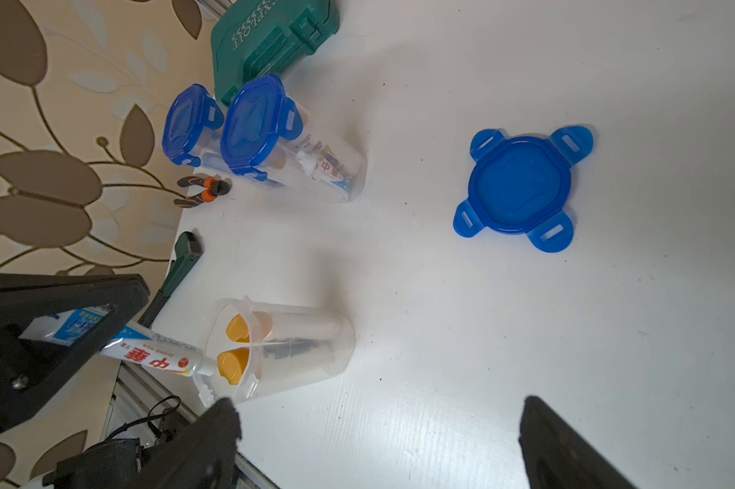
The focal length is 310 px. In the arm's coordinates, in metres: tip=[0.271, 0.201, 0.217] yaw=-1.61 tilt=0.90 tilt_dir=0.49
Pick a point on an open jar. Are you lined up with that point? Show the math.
Open jar: pixel (305, 347)
Spot straight below the gripper: (508, 364)
Gap right in the image ≈ -0.166 m
Gap up in the image ≈ 0.011 m
Image right, in the arm's axes = (cos(yaw), sin(yaw)) = (cos(-1.61), sin(-1.61)) = (-0.039, -0.999)
Image up, in the arm's axes = (-sin(yaw), cos(yaw)) = (0.999, -0.039)
Move = gap right × image right + gap up × image up = -0.166 × (-0.039, -0.999) + 0.011 × (0.999, -0.039) = (0.017, 0.165) m
Goal = tip + move = (0.271, 0.201) + (0.017, 0.165) = (0.288, 0.366) m
Distance to move = √(0.017² + 0.165²) = 0.166 m
Lined up (within 0.02 m)? 0.166 ≥ 0.02, so no
